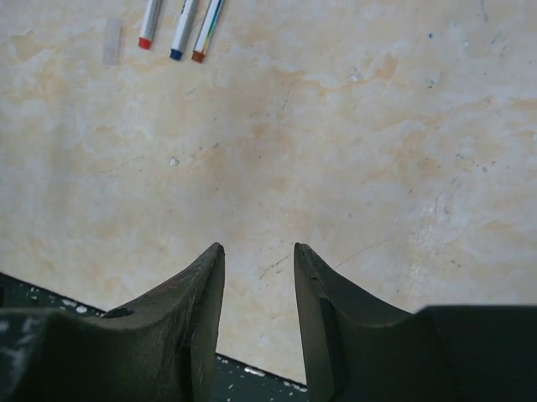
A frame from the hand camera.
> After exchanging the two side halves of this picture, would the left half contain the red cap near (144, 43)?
No.
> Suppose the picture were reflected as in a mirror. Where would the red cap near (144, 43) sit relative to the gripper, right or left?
Right.
